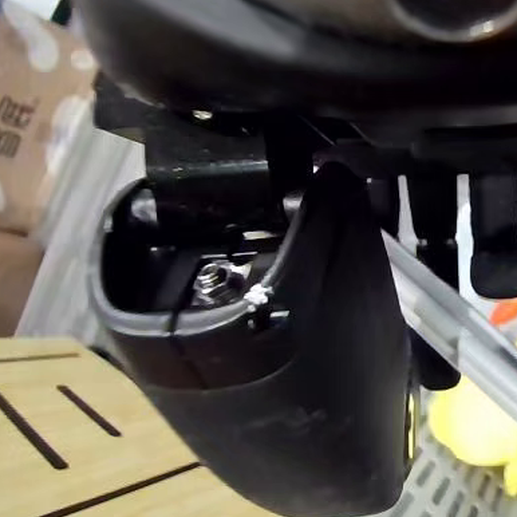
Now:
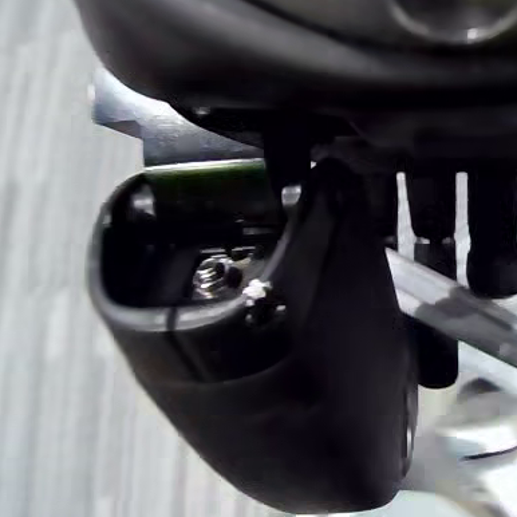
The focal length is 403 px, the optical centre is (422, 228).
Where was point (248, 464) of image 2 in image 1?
on the gripper
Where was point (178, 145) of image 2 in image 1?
moved
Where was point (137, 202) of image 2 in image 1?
on the gripper
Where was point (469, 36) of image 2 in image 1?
moved
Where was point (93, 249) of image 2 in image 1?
on the gripper
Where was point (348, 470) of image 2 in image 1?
on the gripper
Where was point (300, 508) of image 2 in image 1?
on the gripper
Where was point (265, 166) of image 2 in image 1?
moved
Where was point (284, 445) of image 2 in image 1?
on the gripper
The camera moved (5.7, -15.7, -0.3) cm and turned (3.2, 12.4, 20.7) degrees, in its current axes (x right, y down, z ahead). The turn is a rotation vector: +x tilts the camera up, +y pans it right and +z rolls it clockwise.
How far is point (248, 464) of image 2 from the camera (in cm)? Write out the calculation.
In image 1: it moves with the camera, so can't triangulate
Estimated depth ≈ 6.4 cm
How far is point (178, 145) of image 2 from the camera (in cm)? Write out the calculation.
In image 1: it moved, so can't triangulate
Estimated depth ≈ 6.4 cm
